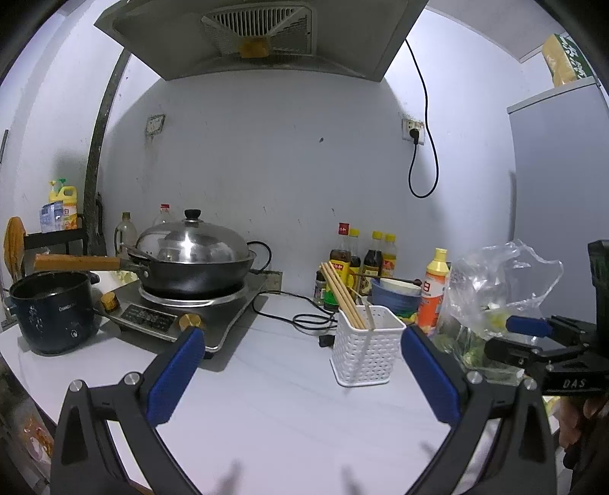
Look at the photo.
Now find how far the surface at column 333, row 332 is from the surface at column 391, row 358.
Close to 225 millimeters.

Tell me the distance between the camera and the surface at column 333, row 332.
Roughly 565 millimeters.

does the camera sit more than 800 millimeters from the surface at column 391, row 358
no

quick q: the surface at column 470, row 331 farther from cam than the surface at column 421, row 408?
yes

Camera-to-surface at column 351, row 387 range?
358 millimeters.

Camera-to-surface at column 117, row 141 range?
732 millimeters or so.

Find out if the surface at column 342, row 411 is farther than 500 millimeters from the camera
no

